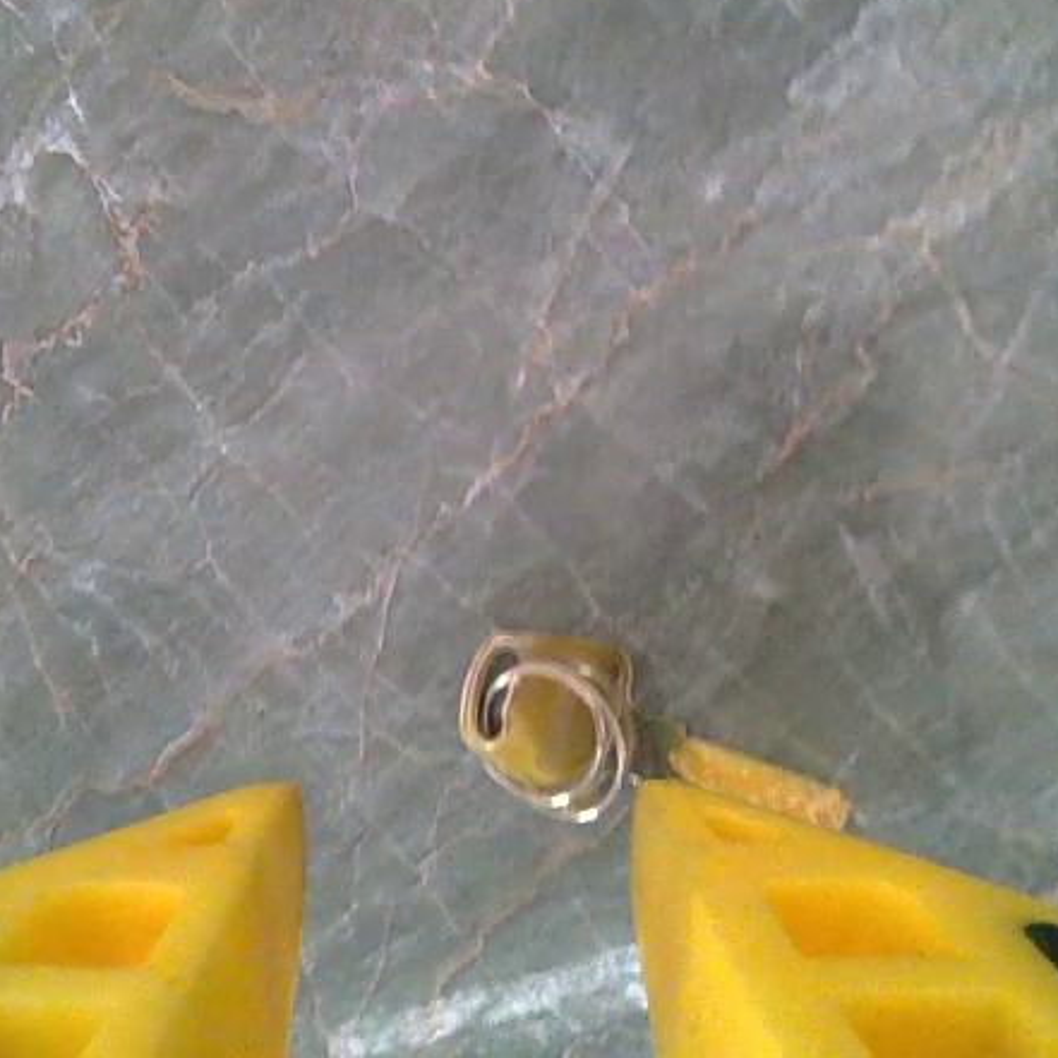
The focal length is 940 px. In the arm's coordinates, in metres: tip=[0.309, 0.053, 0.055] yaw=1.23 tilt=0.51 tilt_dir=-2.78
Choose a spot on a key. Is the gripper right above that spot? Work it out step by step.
Key: pixel (545, 723)
Spot straight below the gripper: (551, 726)
Error right in the picture ≈ -0.001 m
Error up in the picture ≈ 0.000 m
Picture right, in the arm's axes = (cos(yaw), sin(yaw)) = (cos(1.23), sin(1.23)) = (0.334, 0.942)
Picture up, in the arm's axes = (-sin(yaw), cos(yaw)) = (-0.942, 0.334)
Move = error right × picture right + error up × picture up = -0.001 × (0.334, 0.942) + 0.000 × (-0.942, 0.334) = (0.000, -0.001) m
Goal = tip + move = (0.309, 0.053) + (0.000, -0.001) = (0.309, 0.052) m
Length of the move = √(0.000² + (-0.001)²) = 0.001 m
Lined up (within 0.02 m)? 0.001 < 0.02, so yes
